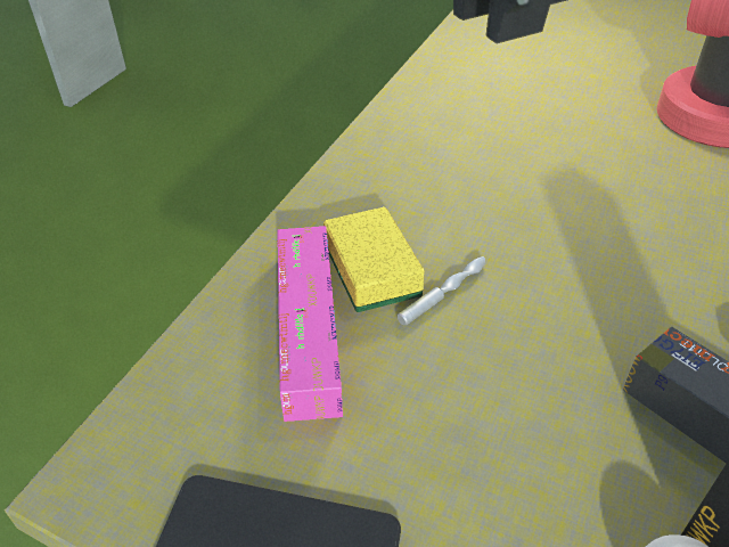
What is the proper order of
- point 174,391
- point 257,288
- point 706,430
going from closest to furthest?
1. point 706,430
2. point 174,391
3. point 257,288

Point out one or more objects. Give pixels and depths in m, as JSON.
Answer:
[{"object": "sponge", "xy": [374, 259], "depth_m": 0.594}, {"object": "box", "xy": [306, 327], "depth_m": 0.531}]

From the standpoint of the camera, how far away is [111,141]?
2.27m

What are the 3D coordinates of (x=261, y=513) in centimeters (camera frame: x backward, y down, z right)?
(-45.1, 15.5, -6.7)

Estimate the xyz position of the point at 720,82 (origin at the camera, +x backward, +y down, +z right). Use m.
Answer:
(-0.743, -0.196, 0.365)

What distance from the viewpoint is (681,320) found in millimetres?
583

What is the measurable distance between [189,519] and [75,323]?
1.38 metres

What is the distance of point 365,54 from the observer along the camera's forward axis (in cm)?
269.5

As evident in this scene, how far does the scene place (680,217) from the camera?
2.226 ft

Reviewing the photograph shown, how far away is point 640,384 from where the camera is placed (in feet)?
1.69

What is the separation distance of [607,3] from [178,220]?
1.31 metres

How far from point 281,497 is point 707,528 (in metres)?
0.26

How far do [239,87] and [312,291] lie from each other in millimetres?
2124

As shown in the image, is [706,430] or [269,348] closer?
[706,430]

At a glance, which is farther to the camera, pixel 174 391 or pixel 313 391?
pixel 174 391

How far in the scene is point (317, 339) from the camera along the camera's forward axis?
0.52 meters

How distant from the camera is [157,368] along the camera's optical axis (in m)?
0.55

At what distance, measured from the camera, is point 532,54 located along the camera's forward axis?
0.92 m
